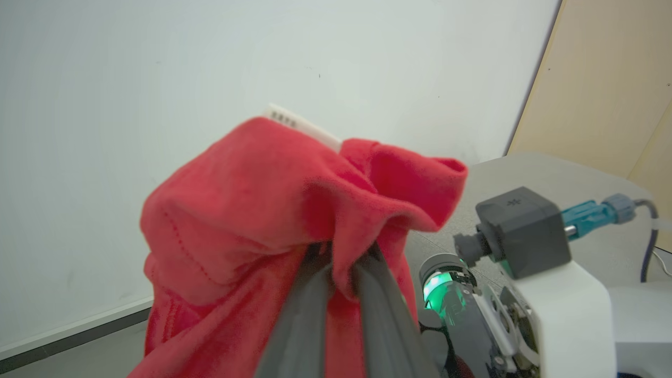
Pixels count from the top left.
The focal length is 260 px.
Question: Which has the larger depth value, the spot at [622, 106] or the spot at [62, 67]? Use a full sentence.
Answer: In terms of distance to the camera, between the spot at [622, 106] and the spot at [62, 67] the larger belongs to the spot at [622, 106].

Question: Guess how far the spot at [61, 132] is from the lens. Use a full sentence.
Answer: Relative to the camera, the spot at [61, 132] sits at a depth of 43.9 centimeters.

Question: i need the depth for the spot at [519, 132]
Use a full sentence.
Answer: The spot at [519, 132] lies at roughly 144.2 centimeters from the camera.

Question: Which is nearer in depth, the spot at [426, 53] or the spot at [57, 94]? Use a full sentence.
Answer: From the camera's viewpoint, the closer of the spot at [426, 53] and the spot at [57, 94] is the spot at [57, 94].

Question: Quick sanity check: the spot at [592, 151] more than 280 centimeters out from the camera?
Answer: No.

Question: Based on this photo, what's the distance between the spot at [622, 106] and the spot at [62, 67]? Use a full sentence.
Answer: The spot at [622, 106] and the spot at [62, 67] sit about 187.6 centimeters from each other.

